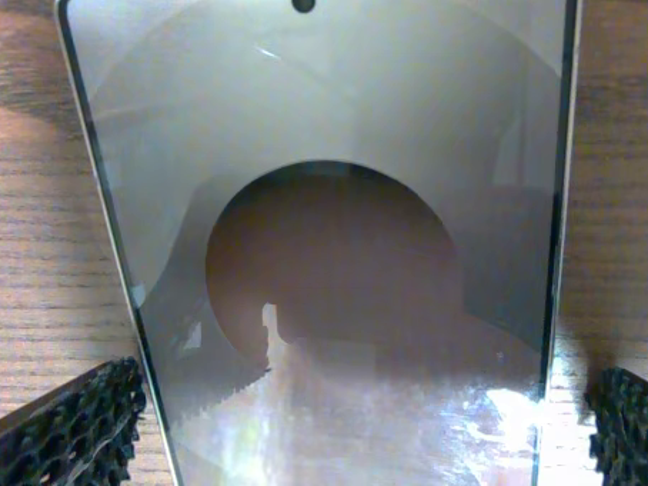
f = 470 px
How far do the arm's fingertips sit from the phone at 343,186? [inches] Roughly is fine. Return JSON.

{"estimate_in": 2}

